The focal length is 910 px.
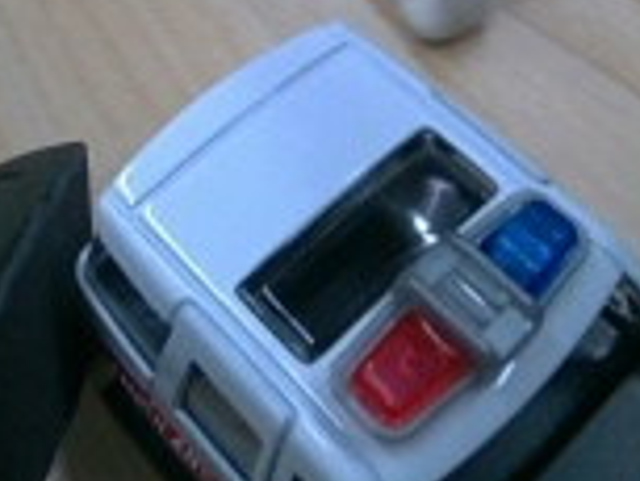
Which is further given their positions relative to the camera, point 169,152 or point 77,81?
point 77,81

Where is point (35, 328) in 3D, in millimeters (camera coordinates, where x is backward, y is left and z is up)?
(-74, 23, -7)

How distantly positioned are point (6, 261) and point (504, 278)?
38 millimetres

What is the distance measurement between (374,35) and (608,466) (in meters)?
0.071

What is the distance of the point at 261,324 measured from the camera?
0.232 feet

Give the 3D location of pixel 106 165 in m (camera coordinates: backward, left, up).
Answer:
(-0.115, 0.027, 0.010)

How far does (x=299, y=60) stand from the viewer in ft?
0.270

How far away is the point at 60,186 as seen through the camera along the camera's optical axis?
0.082m

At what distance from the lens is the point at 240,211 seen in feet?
0.247

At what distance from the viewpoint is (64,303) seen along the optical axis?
8.1 cm

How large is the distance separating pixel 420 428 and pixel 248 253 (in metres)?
0.019

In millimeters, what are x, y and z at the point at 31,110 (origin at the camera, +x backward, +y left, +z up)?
(-118, 38, 17)

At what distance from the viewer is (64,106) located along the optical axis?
11.9 cm

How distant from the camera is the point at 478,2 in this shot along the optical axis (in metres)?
0.123

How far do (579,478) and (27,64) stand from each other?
0.289ft

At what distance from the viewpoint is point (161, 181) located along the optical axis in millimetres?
77

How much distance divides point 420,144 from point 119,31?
0.062 m

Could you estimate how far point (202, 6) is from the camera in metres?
0.126

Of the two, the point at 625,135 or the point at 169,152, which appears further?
the point at 625,135

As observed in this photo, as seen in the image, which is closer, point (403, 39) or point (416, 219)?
point (416, 219)
